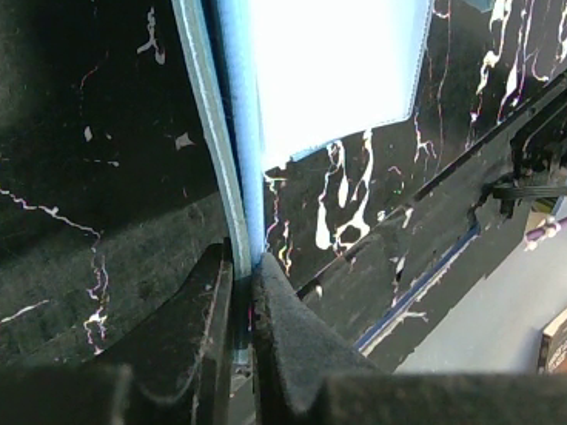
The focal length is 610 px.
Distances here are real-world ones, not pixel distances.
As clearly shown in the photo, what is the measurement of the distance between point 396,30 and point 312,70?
1.19 inches

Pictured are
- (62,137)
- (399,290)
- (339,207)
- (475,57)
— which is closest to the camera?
(62,137)

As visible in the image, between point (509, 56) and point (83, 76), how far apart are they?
27.3cm

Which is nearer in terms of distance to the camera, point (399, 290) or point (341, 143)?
point (341, 143)

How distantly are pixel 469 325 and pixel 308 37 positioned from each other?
1.163ft

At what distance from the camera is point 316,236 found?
0.26 metres

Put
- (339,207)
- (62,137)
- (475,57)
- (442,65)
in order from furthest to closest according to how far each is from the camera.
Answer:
(475,57) > (442,65) > (339,207) > (62,137)

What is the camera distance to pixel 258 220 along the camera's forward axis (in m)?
0.13

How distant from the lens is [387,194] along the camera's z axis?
11.72 inches

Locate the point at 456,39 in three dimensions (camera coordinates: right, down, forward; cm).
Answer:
(8.4, -8.4, 29.2)

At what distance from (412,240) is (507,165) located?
0.12m

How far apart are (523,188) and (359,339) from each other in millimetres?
171

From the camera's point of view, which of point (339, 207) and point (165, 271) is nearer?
point (165, 271)

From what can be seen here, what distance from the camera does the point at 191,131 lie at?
7.26 inches

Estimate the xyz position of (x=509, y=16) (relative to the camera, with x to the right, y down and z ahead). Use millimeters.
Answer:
(122, -107, 328)

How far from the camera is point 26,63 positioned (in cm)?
13.7

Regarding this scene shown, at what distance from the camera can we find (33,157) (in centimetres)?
14.7

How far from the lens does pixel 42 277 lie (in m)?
0.16

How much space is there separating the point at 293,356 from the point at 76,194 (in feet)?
0.33

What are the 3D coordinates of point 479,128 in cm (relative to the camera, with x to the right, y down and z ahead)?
(11.3, -4.9, 35.3)

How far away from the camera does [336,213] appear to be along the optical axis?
268 millimetres

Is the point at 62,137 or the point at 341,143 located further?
the point at 341,143

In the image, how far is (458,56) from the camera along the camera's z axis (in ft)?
0.98
